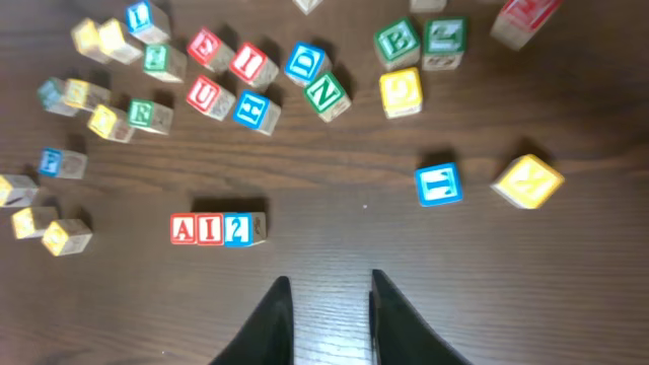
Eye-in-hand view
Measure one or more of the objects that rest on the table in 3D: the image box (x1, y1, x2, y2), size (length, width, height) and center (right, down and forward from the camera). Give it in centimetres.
green letter block: [422, 17, 467, 71]; [3.3, 3.2, 3.1]; [10.0, -11.4, 27.7] cm
yellow letter block: [379, 67, 423, 119]; [3.3, 3.1, 3.2]; [6.7, -7.4, 28.4] cm
green letter block: [374, 18, 421, 70]; [3.4, 3.2, 3.1]; [6.3, -11.6, 28.7] cm
green letter block: [304, 72, 351, 123]; [3.1, 3.0, 3.1]; [0.4, -7.6, 30.1] cm
green letter block: [128, 99, 173, 135]; [3.3, 3.0, 3.1]; [-18.8, -7.0, 35.4] cm

